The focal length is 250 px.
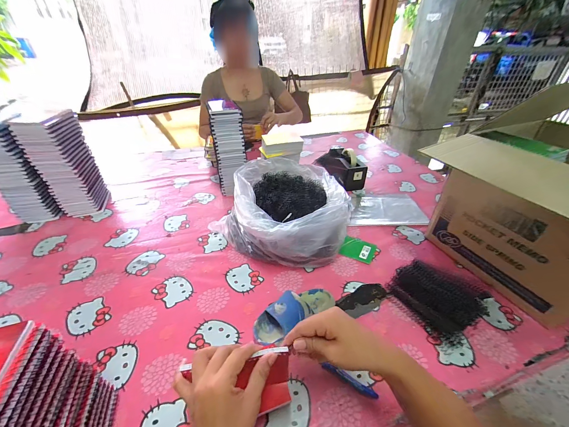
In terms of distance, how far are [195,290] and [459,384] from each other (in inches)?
20.53

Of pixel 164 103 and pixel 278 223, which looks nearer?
pixel 278 223

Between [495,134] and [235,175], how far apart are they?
1.987 ft

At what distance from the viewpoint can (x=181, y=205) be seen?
0.823 meters

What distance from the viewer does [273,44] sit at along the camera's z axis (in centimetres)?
171.5

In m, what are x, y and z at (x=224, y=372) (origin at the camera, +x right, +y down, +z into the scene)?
(-0.064, 0.170, 0.264)

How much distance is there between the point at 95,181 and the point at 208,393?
792 mm

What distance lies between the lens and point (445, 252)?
2.106 feet

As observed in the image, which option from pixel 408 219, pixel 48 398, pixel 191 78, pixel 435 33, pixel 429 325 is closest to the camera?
pixel 48 398

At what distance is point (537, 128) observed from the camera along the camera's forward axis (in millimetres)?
655

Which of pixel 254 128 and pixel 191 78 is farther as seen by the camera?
pixel 191 78

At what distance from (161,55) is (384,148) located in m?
1.406

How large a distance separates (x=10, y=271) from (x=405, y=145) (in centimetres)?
242.2

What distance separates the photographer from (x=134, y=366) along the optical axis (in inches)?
16.99

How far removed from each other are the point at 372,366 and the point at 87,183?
0.862 metres

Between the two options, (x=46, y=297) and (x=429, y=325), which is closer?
(x=429, y=325)

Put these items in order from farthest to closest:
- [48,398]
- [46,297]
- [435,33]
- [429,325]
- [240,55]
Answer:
[435,33] > [240,55] > [46,297] > [429,325] > [48,398]

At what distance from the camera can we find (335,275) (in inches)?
23.24

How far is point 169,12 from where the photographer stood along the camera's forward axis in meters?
1.369

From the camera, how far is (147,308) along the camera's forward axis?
0.520 m

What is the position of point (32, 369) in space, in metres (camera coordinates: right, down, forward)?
(-0.259, 0.161, 0.255)

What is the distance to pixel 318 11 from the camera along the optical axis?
1658 millimetres

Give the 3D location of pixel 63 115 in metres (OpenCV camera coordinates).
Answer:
(-0.597, -0.265, 0.670)
